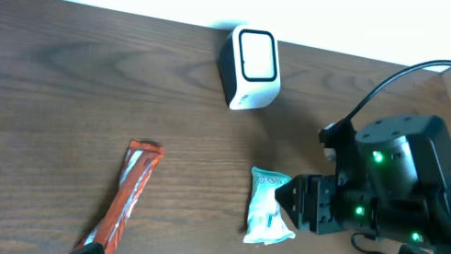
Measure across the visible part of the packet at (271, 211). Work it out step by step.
Real span ≈ 11.6 cm
Opposite edges: (268, 244), (276, 172)
Span in pixels = √((276 − 268)² + (244 − 172)²) = 72 px
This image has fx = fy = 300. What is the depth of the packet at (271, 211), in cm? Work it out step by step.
Depth = focal length × real span / span in pixels = 300 × 11.6 / 72 = 48.3 cm
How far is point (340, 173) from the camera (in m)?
0.348
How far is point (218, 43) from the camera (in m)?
0.562
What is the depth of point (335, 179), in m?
0.346
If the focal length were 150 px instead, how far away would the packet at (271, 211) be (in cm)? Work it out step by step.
Depth = focal length × real span / span in pixels = 150 × 11.6 / 72 = 24.2 cm
